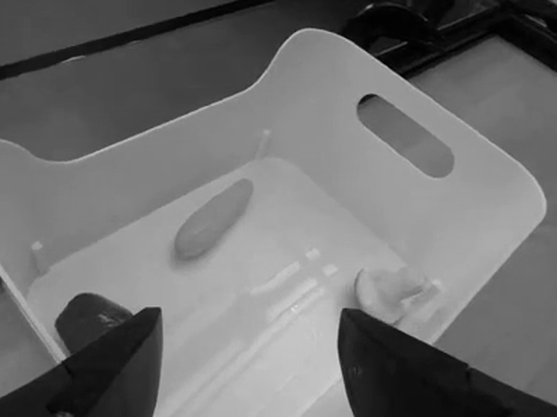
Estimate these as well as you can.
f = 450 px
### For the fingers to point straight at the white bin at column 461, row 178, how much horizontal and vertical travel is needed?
Right by 10.6 cm and up by 1.5 cm

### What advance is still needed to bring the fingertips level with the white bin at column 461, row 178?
11.4 cm

